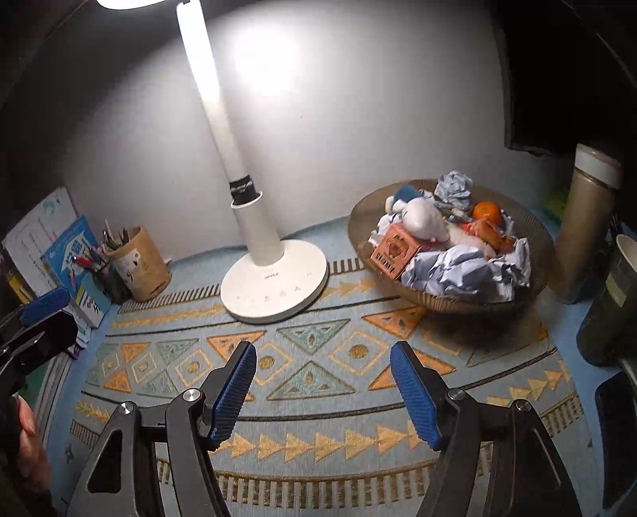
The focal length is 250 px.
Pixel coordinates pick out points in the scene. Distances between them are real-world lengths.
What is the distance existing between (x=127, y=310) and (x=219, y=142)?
0.382 metres

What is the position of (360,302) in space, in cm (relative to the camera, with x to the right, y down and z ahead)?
(4.7, 2.5, 29.4)

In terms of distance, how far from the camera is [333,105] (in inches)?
11.04

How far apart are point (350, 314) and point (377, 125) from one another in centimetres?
27.1

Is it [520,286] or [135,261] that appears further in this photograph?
[135,261]

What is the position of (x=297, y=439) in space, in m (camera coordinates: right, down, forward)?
(-0.021, 0.142, 0.187)

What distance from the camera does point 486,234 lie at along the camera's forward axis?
216 mm

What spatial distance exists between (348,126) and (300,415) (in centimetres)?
36.5

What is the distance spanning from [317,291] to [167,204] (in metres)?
0.317

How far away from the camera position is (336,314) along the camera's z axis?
0.287 metres

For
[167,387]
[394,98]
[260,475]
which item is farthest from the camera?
[394,98]

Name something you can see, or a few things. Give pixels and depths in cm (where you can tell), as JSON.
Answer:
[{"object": "brown woven basket", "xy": [534, 254]}, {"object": "tan thermos", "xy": [585, 222]}, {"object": "snack wrapper", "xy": [487, 235], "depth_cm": 21.5}, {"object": "pink box", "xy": [393, 250], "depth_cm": 26.8}, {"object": "dark cup", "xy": [613, 313]}, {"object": "white desk lamp", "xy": [275, 278], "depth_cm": 33.1}]

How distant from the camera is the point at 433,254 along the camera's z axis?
217mm

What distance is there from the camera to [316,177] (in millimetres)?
354

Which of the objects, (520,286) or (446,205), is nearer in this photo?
(520,286)

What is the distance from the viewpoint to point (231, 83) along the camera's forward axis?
0.804 feet

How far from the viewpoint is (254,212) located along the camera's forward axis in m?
0.302

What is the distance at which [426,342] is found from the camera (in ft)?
0.768
